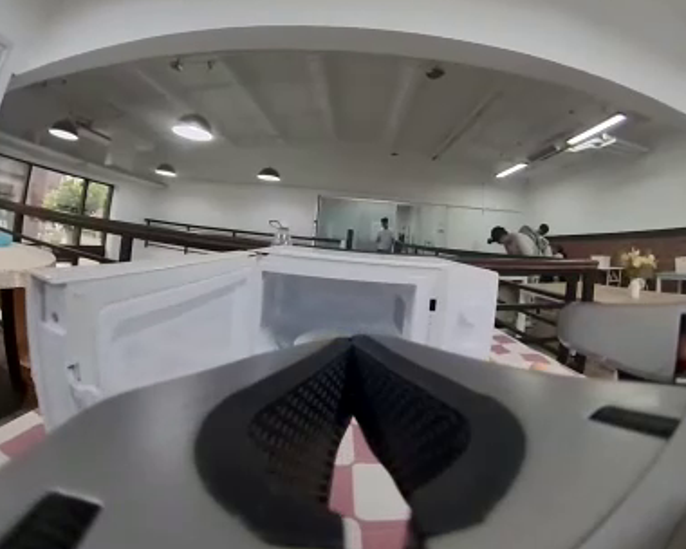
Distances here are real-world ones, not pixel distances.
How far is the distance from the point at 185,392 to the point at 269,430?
0.026m

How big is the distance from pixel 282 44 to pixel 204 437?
1770 mm

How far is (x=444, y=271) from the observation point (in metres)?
0.455

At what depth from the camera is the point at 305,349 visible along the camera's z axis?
0.104m

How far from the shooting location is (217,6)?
3.333ft

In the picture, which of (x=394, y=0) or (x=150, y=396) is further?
(x=394, y=0)

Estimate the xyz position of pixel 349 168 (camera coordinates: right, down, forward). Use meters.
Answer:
(0.107, -1.666, 4.080)

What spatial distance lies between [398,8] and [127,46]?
5.889 feet

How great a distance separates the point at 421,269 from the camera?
1.573 ft

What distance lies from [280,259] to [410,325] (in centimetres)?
26.4

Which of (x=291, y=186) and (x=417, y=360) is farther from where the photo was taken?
(x=291, y=186)

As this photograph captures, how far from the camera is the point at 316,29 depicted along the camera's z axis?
3.481 feet

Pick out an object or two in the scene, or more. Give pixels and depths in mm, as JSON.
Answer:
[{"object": "open microwave", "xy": [372, 300], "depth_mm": 716}]

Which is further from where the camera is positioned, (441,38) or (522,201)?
(522,201)

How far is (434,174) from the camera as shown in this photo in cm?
411.4

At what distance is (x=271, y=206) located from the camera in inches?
163.59

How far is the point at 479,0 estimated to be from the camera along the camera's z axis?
3.126 ft

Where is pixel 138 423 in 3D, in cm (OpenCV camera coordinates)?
(-4.8, 3.9, 5.6)
